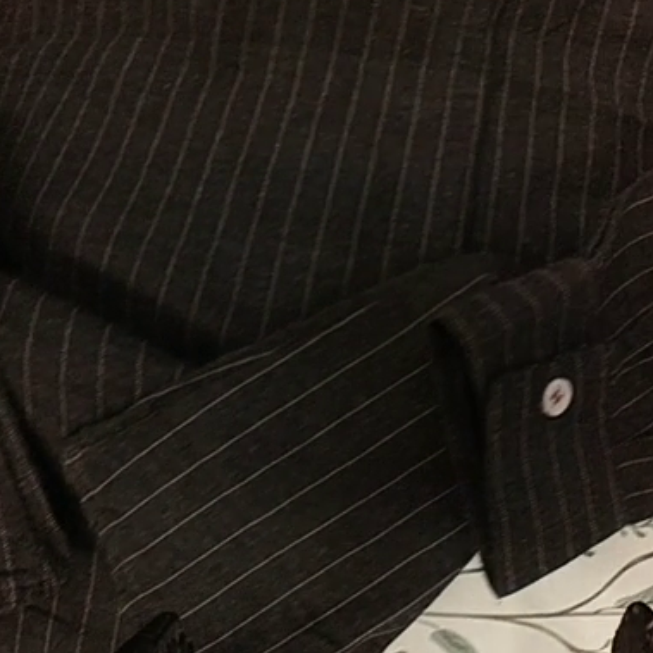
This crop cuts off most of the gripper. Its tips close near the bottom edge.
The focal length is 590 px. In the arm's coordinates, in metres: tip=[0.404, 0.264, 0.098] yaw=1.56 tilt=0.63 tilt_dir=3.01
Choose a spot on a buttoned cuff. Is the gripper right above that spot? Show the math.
Buttoned cuff: pixel (519, 359)
Spot straight below the gripper: (381, 569)
Error right in the picture ≈ 0.038 m
Error up in the picture ≈ 0.057 m
Picture right, in the arm's axes = (cos(yaw), sin(yaw)) = (cos(1.56), sin(1.56)) = (0.011, 1.000)
Picture up, in the arm's axes = (-sin(yaw), cos(yaw)) = (-1.000, 0.011)
Move = error right · picture right + error up · picture up = 0.038 · (0.011, 1.000) + 0.057 · (-1.000, 0.011) = (-0.057, 0.039) m
Goal = tip + move = (0.404, 0.264) + (-0.057, 0.039) = (0.347, 0.303) m
Distance to move = √((-0.057)² + 0.039²) = 0.069 m
Lined up (within 0.02 m)? 0.069 ≥ 0.02, so no
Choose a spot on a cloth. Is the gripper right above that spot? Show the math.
Cloth: pixel (293, 269)
Spot straight below the gripper: (381, 569)
Error right in the picture ≈ -0.026 m
Error up in the picture ≈ 0.094 m
Picture right, in the arm's axes = (cos(yaw), sin(yaw)) = (cos(1.56), sin(1.56)) = (0.011, 1.000)
Picture up, in the arm's axes = (-sin(yaw), cos(yaw)) = (-1.000, 0.011)
Move = error right · picture right + error up · picture up = -0.026 · (0.011, 1.000) + 0.094 · (-1.000, 0.011) = (-0.094, -0.025) m
Goal = tip + move = (0.404, 0.264) + (-0.094, -0.025) = (0.310, 0.239) m
Distance to move = √((-0.094)² + (-0.025)²) = 0.097 m
Lined up (within 0.02 m)? 0.097 ≥ 0.02, so no
